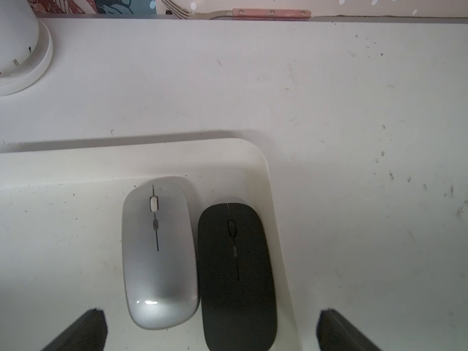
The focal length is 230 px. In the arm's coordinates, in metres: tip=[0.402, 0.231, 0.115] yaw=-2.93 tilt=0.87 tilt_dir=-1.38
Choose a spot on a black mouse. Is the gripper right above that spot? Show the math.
Black mouse: pixel (235, 281)
Spot straight below the gripper: (206, 310)
Error right in the image: about 0.021 m
Error up in the image: about 0.019 m
Image right, in the arm's axes = (cos(yaw), sin(yaw)) = (cos(-2.93), sin(-2.93)) = (-0.978, -0.210)
Image up, in the arm's axes = (-sin(yaw), cos(yaw)) = (0.210, -0.978)
Move = error right * image right + error up * image up = 0.021 * (-0.978, -0.210) + 0.019 * (0.210, -0.978) = (-0.017, -0.023) m
Goal = tip + move = (0.402, 0.231) + (-0.017, -0.023) = (0.385, 0.208) m
Distance to move = sqrt((-0.017)^2 + (-0.023)^2) = 0.029 m
Lined up (within 0.02 m)? 0.029 >= 0.02, so no
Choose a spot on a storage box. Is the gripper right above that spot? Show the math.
Storage box: pixel (100, 153)
Spot straight below the gripper: (206, 310)
Error right in the image: about -0.096 m
Error up in the image: about 0.115 m
Image right, in the arm's axes = (cos(yaw), sin(yaw)) = (cos(-2.93), sin(-2.93)) = (-0.978, -0.210)
Image up, in the arm's axes = (-sin(yaw), cos(yaw)) = (0.210, -0.978)
Move = error right * image right + error up * image up = -0.096 * (-0.978, -0.210) + 0.115 * (0.210, -0.978) = (0.118, -0.092) m
Goal = tip + move = (0.402, 0.231) + (0.118, -0.092) = (0.520, 0.139) m
Distance to move = sqrt(0.118^2 + (-0.092)^2) = 0.150 m
Lined up (within 0.02 m)? 0.150 >= 0.02, so no
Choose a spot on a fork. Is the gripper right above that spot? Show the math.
Fork: pixel (235, 13)
Spot straight below the gripper: (206, 310)
Error right in the image: about 0.037 m
Error up in the image: about 0.373 m
Image right, in the arm's axes = (cos(yaw), sin(yaw)) = (cos(-2.93), sin(-2.93)) = (-0.978, -0.210)
Image up, in the arm's axes = (-sin(yaw), cos(yaw)) = (0.210, -0.978)
Move = error right * image right + error up * image up = 0.037 * (-0.978, -0.210) + 0.373 * (0.210, -0.978) = (0.042, -0.373) m
Goal = tip + move = (0.402, 0.231) + (0.042, -0.373) = (0.444, -0.142) m
Distance to move = sqrt(0.042^2 + (-0.373)^2) = 0.375 m
Lined up (within 0.02 m)? 0.375 >= 0.02, so no
